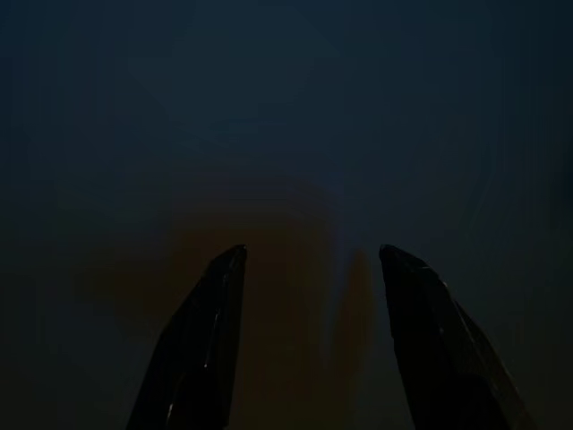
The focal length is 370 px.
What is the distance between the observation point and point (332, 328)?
0.117 meters

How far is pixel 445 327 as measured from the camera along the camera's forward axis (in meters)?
0.072

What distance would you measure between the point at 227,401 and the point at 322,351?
1.70 inches

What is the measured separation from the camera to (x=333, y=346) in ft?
0.378

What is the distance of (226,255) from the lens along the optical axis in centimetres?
9.7

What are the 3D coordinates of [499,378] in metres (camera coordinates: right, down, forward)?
(0.036, 0.028, 0.063)

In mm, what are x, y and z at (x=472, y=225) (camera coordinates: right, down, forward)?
(61, 4, 121)

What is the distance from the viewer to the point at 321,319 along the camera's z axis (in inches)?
4.57

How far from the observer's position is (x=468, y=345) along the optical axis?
0.225 ft

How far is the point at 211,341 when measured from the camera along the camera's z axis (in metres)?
0.072

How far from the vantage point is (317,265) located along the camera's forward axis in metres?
0.116

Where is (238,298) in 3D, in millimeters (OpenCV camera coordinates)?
(-13, 22, 94)

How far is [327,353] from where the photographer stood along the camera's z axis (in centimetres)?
11.4
